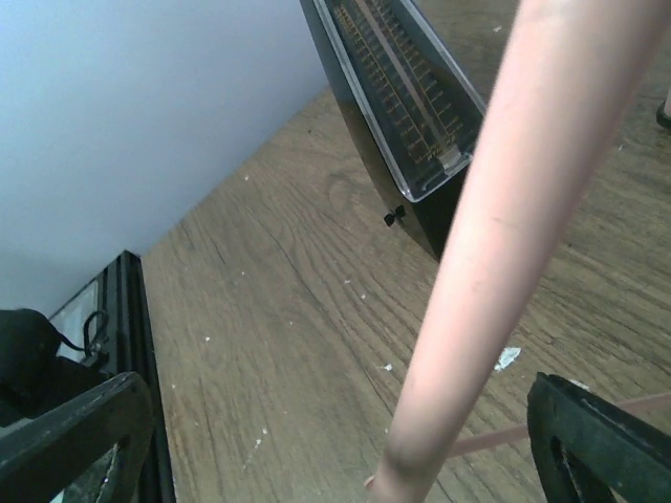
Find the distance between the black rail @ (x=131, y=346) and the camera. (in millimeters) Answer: 483 millimeters
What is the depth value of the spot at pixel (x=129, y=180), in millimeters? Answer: 637 millimeters
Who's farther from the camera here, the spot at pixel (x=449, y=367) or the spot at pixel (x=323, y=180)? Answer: The spot at pixel (x=323, y=180)
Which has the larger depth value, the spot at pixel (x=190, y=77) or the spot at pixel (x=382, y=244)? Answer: The spot at pixel (x=190, y=77)
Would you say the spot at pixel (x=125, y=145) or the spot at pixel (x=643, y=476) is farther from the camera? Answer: The spot at pixel (x=125, y=145)
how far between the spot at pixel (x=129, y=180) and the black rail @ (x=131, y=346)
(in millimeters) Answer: 283 millimeters
